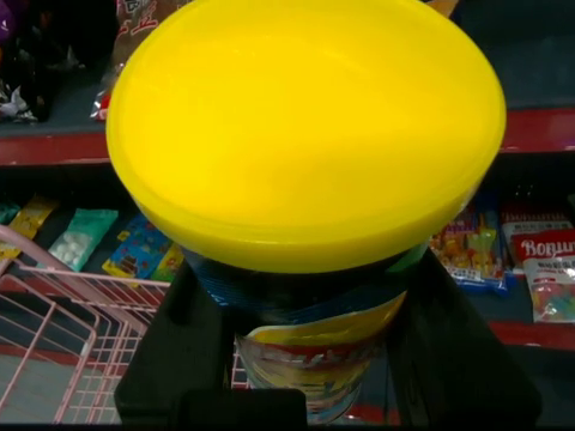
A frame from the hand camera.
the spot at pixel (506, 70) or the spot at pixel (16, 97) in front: the spot at pixel (506, 70)
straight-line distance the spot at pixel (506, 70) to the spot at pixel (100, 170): 898 mm
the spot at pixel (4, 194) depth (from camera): 1083 mm
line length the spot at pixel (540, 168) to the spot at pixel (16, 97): 911 mm
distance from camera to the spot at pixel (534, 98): 381 mm
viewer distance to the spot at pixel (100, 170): 971 mm
